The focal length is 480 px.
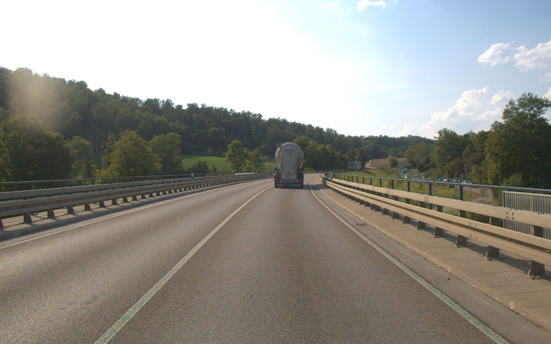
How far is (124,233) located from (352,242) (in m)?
4.79

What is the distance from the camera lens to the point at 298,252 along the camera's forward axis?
26.4 feet

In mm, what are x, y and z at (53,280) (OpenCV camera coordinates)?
(-2766, 1292, 6061)

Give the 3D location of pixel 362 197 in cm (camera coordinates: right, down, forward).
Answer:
(368, 105, 2047)

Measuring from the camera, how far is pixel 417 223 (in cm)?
1131

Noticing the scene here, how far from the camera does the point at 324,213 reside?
15337mm

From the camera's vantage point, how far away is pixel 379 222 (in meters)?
12.8

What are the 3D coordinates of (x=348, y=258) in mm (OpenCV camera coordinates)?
(1156, 1315, 7669)

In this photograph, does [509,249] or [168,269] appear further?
[509,249]

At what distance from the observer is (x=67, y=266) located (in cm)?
692

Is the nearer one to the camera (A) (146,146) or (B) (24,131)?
(B) (24,131)

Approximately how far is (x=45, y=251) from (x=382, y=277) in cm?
549

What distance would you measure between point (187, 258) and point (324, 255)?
87.1 inches

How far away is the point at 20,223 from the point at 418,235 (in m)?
8.99

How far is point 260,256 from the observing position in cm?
783

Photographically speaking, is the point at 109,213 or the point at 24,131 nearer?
the point at 109,213

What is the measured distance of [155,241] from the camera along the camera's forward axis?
9.21 meters

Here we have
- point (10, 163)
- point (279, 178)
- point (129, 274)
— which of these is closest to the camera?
point (129, 274)

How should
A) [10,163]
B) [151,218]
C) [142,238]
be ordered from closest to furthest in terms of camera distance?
[142,238] < [151,218] < [10,163]

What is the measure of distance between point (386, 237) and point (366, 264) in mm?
2978

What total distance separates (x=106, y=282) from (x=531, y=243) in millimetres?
5372

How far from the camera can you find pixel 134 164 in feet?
248

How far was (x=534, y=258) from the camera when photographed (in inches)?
256
